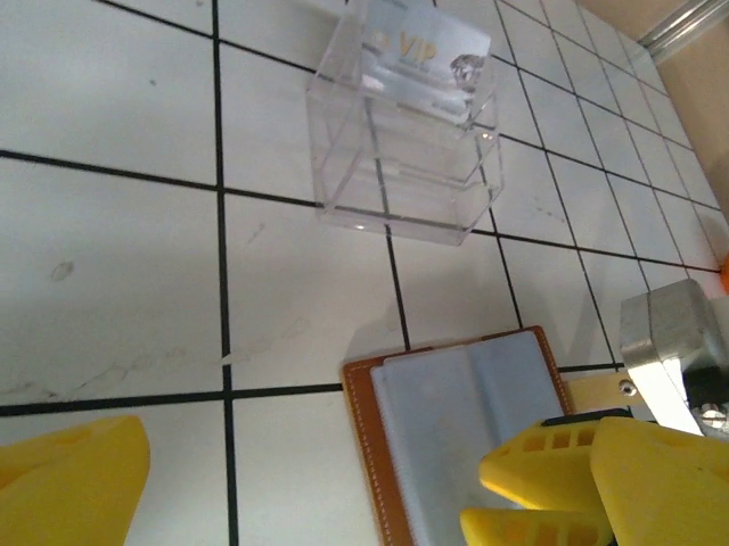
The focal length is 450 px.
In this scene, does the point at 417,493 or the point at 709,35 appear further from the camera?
the point at 709,35

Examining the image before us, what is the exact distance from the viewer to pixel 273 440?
0.192m

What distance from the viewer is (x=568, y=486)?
0.184 meters

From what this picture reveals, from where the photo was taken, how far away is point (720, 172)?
675mm

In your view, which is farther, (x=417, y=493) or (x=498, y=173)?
(x=498, y=173)

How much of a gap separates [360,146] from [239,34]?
0.319 feet

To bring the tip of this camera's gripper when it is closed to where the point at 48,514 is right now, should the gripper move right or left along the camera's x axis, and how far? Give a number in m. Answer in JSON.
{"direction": "left", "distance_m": 0.048}

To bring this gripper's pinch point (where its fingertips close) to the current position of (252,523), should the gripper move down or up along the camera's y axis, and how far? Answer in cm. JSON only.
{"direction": "down", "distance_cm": 6.4}

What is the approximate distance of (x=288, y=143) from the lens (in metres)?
0.257

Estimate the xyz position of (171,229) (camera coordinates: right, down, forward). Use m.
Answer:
(-0.086, -0.021, 0.202)

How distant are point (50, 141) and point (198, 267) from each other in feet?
0.263

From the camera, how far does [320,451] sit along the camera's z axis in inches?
7.93

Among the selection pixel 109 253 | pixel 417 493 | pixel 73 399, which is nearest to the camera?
pixel 73 399

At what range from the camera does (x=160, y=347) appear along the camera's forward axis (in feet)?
0.598

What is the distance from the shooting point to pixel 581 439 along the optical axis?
0.617 ft

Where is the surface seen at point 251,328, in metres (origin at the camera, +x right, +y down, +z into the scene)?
(-0.051, 0.024, 0.205)

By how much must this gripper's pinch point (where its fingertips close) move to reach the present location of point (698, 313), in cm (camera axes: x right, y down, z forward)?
(9.5, -2.3, 3.4)

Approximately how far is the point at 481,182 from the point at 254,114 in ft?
0.577

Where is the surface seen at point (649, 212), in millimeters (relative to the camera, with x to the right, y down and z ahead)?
(317, -70, 492)

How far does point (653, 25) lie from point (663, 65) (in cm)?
6.8

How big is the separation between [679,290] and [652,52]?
0.820 metres

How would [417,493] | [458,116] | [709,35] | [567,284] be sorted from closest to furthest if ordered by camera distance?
[417,493], [458,116], [567,284], [709,35]

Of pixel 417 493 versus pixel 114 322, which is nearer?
pixel 114 322

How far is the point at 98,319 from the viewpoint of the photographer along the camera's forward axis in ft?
0.570

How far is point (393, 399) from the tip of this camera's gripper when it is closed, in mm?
129

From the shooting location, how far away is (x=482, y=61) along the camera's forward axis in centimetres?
28.7
